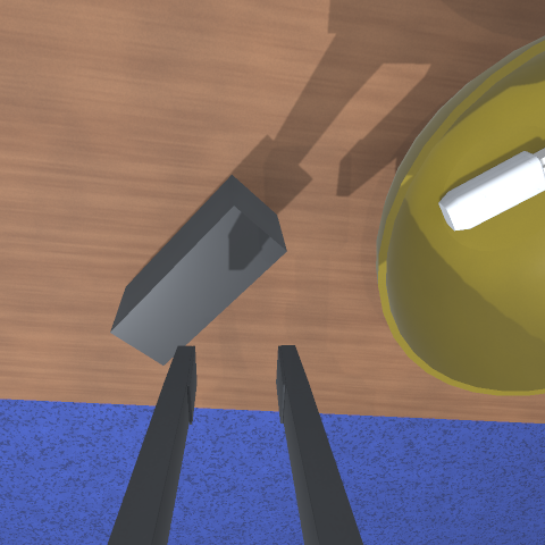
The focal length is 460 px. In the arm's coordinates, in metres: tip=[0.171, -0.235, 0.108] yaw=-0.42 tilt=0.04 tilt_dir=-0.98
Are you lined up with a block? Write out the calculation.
Block: pixel (199, 271)
Where the gripper would land: (233, 294)
Offset right in the picture ≈ -0.014 m
Offset up in the picture ≈ 0.011 m
Picture right, in the arm's axes = (cos(yaw), sin(yaw)) = (cos(-0.42), sin(-0.42)) = (0.913, -0.408)
Picture up, in the arm's axes = (-sin(yaw), cos(yaw)) = (0.408, 0.913)
Move = offset right * picture right + offset up * picture up = -0.014 * (0.913, -0.408) + 0.011 * (0.408, 0.913) = (-0.008, 0.016) m
New position = tip + move = (0.171, -0.235) + (-0.008, 0.016) = (0.163, -0.219) m
Length of the move = sqrt((-0.008)^2 + 0.016^2) = 0.018 m
Lined up (within 0.02 m)? 0.018 < 0.02, so yes
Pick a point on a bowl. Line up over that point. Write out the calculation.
Bowl: pixel (531, 258)
Where the gripper would land: (233, 294)
Offset right in the picture ≈ 0.151 m
Offset up in the picture ≈ -0.003 m
Picture right, in the arm's axes = (cos(yaw), sin(yaw)) = (cos(-0.42), sin(-0.42)) = (0.913, -0.408)
Picture up, in the arm's axes = (-sin(yaw), cos(yaw)) = (0.408, 0.913)
Move = offset right * picture right + offset up * picture up = 0.151 * (0.913, -0.408) + (-0.003) * (0.408, 0.913) = (0.137, -0.064) m
New position = tip + move = (0.171, -0.235) + (0.137, -0.064) = (0.308, -0.299) m
Length of the move = sqrt(0.137^2 + (-0.064)^2) = 0.151 m
Already lined up (within 0.02 m)? 0.151 >= 0.02, so no
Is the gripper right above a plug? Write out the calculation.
Plug: pixel (505, 185)
Where the gripper would land: (233, 294)
Offset right in the picture ≈ 0.118 m
Offset up in the picture ≈ 0.041 m
Picture right, in the arm's axes = (cos(yaw), sin(yaw)) = (cos(-0.42), sin(-0.42)) = (0.913, -0.408)
Picture up, in the arm's axes = (-sin(yaw), cos(yaw)) = (0.408, 0.913)
Move = offset right * picture right + offset up * picture up = 0.118 * (0.913, -0.408) + 0.041 * (0.408, 0.913) = (0.124, -0.011) m
New position = tip + move = (0.171, -0.235) + (0.124, -0.011) = (0.295, -0.246) m
Length of the move = sqrt(0.124^2 + (-0.011)^2) = 0.124 m
Lined up (within 0.02 m)? 0.124 >= 0.02, so no
